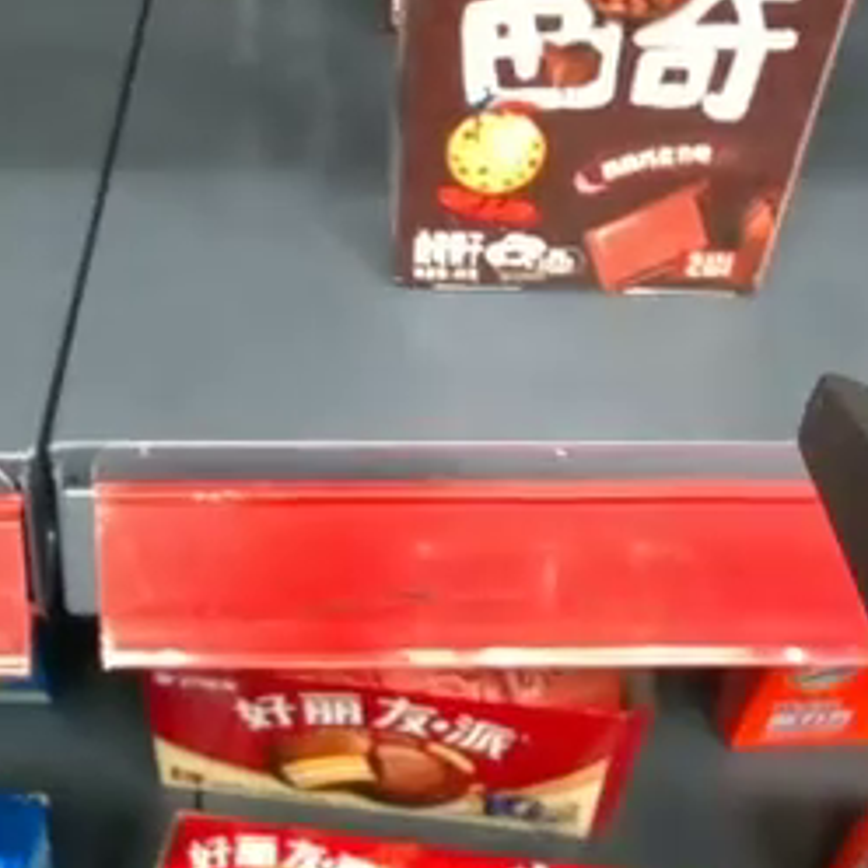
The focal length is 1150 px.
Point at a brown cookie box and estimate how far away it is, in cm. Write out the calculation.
Location: (631, 36)
Edge pixels: (400, 50), (834, 50)
Apparent span = 834 - 400 = 434 px
Physical span ≈ 9.2 cm
Depth = focal length · physical span / apparent span = 1150 · 9.2 / 434 = 24.4 cm
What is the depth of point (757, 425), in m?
0.247
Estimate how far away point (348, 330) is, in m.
0.273
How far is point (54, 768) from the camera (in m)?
0.647
